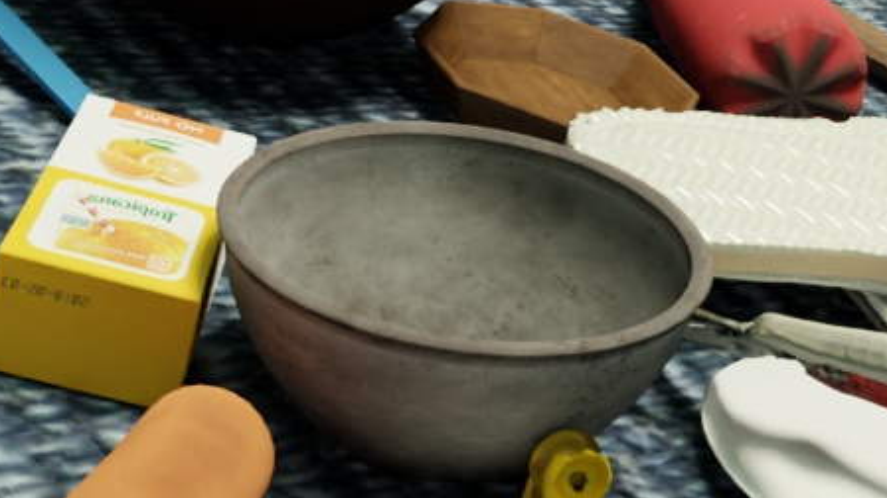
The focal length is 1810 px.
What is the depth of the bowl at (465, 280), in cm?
54.4
